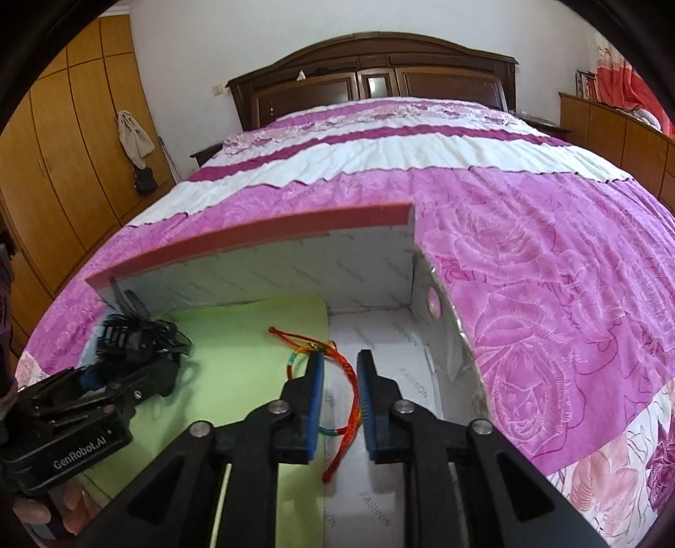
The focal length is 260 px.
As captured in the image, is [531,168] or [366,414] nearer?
[366,414]

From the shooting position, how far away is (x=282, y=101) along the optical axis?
135.6 centimetres

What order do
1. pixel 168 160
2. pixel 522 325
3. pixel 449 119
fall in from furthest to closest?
pixel 168 160 > pixel 449 119 > pixel 522 325

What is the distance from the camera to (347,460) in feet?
0.365

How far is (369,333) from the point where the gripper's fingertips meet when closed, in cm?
4.2

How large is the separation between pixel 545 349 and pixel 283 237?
16.9 cm

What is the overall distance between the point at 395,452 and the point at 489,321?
0.118 m

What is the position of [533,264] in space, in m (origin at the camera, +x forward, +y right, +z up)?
(0.167, 0.159, 0.023)

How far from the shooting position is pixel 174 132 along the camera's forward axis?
1.575 meters

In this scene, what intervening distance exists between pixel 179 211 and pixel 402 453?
60.5cm

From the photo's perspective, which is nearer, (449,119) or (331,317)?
(331,317)

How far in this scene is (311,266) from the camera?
14.4cm

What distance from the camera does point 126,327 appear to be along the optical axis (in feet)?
0.470

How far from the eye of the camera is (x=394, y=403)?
0.079 meters

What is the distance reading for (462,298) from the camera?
165 mm

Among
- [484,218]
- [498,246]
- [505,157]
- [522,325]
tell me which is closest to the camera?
[522,325]

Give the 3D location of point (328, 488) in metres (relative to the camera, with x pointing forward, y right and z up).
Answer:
(0.102, -0.005, -0.097)

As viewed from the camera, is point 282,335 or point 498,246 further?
point 498,246

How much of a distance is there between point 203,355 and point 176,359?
0.023 m

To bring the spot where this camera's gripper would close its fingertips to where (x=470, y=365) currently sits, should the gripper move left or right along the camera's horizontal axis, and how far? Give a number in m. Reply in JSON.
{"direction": "right", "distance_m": 0.051}

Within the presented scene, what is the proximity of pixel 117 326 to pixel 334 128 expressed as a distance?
97.2 cm

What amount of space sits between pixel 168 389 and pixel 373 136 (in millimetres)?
699

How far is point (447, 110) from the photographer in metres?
0.897

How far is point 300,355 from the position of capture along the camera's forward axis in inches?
6.35

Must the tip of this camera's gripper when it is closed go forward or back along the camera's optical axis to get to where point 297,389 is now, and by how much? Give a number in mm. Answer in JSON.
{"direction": "back", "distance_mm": 38}

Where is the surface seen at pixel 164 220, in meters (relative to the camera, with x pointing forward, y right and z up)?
(0.461, -0.384, 0.160)

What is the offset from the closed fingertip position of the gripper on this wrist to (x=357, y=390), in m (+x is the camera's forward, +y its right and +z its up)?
(0.007, 0.009, -0.018)
